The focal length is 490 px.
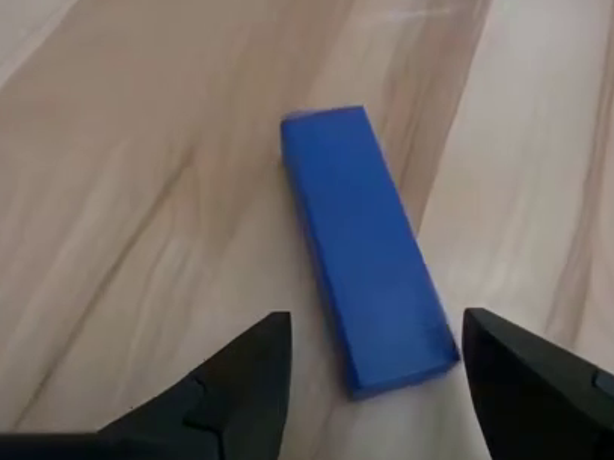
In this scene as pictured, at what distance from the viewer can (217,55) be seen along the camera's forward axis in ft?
0.554

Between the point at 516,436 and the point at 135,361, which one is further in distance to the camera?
the point at 135,361

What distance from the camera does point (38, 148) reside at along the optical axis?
0.151m

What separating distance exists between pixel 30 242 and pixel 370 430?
10.3 centimetres

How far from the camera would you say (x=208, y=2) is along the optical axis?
182 mm

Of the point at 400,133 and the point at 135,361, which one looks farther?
the point at 400,133

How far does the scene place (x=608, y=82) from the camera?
6.31 inches

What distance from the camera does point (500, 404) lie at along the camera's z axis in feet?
0.271

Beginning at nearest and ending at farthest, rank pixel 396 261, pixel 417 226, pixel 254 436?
pixel 254 436 → pixel 396 261 → pixel 417 226

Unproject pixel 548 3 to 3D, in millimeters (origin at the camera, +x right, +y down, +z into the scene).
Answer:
(89, -84, 179)

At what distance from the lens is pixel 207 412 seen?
63 mm

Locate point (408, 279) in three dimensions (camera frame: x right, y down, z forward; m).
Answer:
(0.023, 0.012, 0.111)

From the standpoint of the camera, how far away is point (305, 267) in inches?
5.11

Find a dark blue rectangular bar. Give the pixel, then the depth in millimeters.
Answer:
[365,251], 115 millimeters

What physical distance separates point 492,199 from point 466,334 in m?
0.053

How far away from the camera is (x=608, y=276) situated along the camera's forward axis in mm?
127

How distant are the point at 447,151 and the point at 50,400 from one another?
0.125 m

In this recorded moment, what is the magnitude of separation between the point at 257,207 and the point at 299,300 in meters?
0.031
